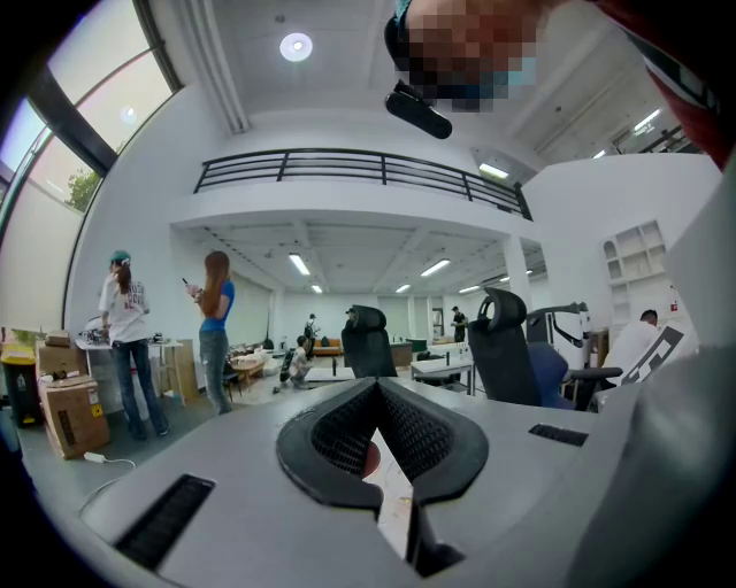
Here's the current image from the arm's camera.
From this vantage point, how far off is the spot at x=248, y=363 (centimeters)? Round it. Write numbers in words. two hundred eighty-one centimetres
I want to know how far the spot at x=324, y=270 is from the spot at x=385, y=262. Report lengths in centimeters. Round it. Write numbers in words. one hundred sixty-seven centimetres
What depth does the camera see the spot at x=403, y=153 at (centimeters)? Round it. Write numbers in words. two hundred forty-nine centimetres
